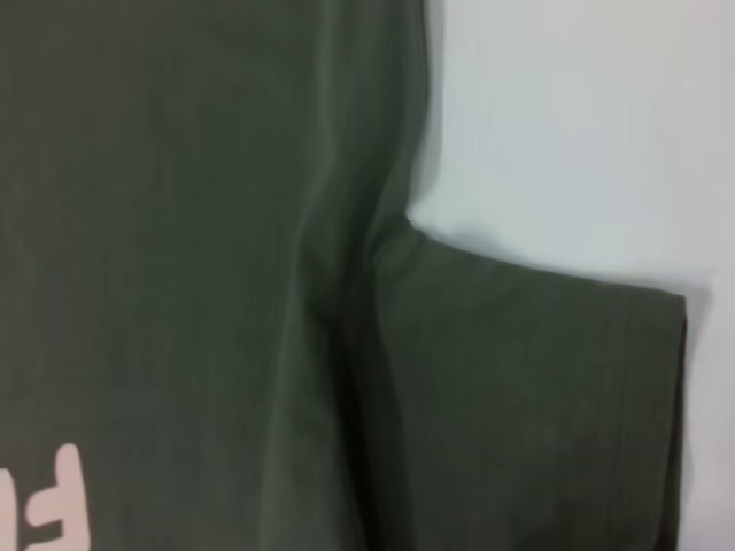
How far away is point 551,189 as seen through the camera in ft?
0.724

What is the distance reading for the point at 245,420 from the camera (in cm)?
24.7

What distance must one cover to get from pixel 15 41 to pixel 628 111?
302mm

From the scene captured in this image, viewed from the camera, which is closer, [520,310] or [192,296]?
[520,310]

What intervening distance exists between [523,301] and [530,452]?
0.045 metres

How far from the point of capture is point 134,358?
0.274 m

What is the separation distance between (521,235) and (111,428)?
17.2cm

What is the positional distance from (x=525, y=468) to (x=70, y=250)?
0.700 feet

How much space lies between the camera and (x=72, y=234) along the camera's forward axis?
0.305m

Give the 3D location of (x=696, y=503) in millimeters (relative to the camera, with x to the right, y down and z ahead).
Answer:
(84, 59, 184)

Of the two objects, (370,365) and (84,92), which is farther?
(84,92)

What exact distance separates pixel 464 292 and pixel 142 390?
13.3 cm

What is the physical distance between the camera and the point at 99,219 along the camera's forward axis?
0.986 feet

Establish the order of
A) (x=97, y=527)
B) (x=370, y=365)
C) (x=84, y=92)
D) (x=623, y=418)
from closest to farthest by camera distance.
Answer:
(x=623, y=418) → (x=370, y=365) → (x=97, y=527) → (x=84, y=92)

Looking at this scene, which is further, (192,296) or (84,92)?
(84,92)

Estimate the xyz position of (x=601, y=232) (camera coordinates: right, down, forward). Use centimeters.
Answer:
(6.9, -1.4, 21.1)

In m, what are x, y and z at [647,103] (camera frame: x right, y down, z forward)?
(0.084, -0.053, 0.215)

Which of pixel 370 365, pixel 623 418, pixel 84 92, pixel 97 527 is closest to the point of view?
pixel 623 418

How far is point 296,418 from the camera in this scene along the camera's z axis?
0.695 feet

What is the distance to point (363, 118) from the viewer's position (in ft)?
0.798

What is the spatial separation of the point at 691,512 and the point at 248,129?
0.203m

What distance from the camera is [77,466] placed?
27.4 cm

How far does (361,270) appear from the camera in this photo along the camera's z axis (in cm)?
23.0
